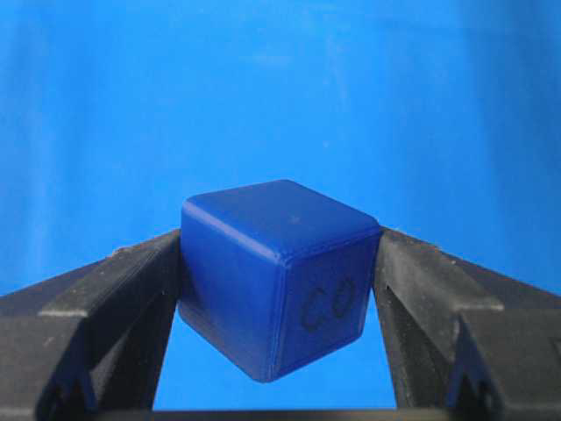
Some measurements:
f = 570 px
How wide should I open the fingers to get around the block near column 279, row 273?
Approximately 0.046 m.
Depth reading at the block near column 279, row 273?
Approximately 0.122 m.
